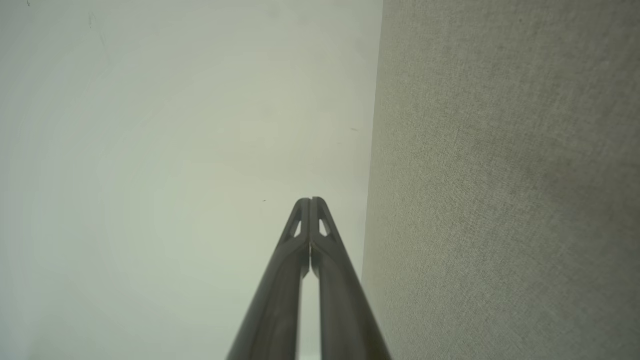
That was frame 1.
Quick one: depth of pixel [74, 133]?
about 34.5 cm
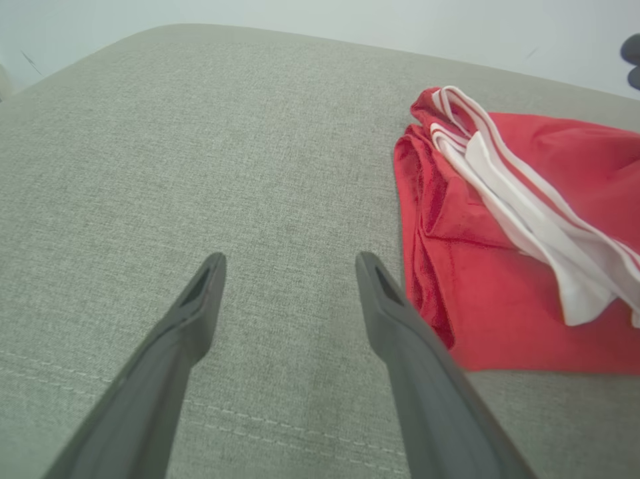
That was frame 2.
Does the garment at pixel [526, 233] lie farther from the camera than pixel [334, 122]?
no
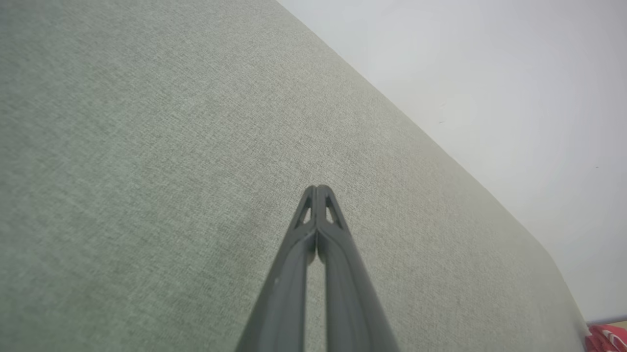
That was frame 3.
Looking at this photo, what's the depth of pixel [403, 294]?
about 18.3 cm
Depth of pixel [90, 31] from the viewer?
about 14.2 cm
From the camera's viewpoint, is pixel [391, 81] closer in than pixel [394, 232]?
no
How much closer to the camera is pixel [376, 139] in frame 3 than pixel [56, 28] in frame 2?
34.0 cm
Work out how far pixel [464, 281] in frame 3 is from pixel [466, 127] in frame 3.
about 50.6 cm
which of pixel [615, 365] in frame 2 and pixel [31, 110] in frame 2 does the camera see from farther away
pixel [31, 110] in frame 2
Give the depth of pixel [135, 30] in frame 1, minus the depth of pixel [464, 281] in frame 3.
7.6 cm
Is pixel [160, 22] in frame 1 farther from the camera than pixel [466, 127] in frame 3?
no
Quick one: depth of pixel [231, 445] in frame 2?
about 11.7 cm
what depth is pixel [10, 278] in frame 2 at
about 14.2 cm
